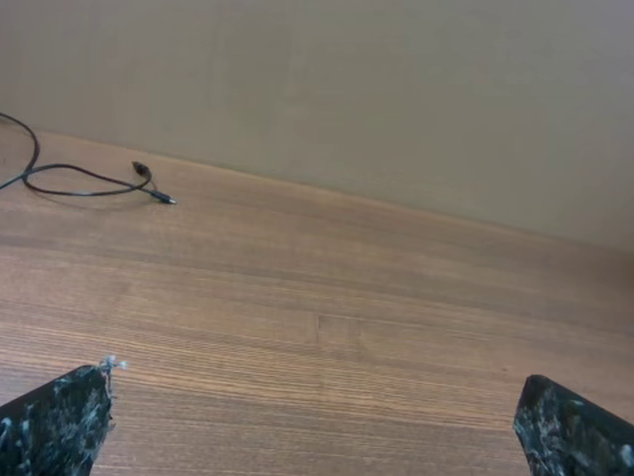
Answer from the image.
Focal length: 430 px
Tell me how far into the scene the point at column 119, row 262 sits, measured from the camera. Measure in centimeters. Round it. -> 38 cm
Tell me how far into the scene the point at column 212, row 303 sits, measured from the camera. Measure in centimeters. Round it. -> 37 cm
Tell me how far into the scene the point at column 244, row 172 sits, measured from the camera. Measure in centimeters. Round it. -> 61 cm
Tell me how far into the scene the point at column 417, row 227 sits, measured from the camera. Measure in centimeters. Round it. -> 60 cm
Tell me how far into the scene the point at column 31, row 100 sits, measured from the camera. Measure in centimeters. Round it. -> 55 cm
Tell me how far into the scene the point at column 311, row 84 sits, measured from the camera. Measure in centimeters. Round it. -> 56 cm
